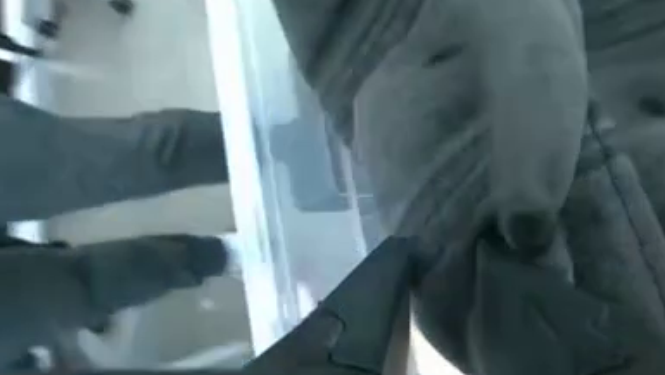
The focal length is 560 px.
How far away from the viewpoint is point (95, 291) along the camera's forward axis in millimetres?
834

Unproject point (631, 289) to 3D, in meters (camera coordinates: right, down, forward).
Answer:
(0.051, 0.017, 0.091)

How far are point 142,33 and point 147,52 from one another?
6.5 centimetres

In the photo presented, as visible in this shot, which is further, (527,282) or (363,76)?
(363,76)

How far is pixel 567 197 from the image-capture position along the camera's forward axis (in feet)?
0.317

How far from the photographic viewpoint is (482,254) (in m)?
0.093

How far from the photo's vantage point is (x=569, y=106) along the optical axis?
9.1 cm

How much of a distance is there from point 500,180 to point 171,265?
0.944 metres

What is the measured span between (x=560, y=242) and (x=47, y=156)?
773 mm

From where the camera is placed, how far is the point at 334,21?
12.2 cm

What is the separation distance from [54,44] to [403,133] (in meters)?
2.043

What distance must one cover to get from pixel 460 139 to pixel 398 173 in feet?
0.051

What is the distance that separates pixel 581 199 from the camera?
97 mm

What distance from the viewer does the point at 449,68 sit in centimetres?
10.2

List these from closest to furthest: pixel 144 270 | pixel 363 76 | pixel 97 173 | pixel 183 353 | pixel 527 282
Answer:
1. pixel 527 282
2. pixel 363 76
3. pixel 97 173
4. pixel 144 270
5. pixel 183 353

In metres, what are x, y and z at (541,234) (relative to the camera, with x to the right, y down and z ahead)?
(0.035, 0.008, 0.092)

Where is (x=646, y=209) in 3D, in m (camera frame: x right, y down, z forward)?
(0.057, 0.004, 0.097)

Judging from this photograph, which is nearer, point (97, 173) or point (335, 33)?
point (335, 33)

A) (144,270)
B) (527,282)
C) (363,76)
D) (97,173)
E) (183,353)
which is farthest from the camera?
(183,353)

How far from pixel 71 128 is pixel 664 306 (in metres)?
0.817

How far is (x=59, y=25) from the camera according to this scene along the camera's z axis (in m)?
1.862

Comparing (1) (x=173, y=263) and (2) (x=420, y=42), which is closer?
(2) (x=420, y=42)

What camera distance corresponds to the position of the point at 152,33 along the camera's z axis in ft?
5.237
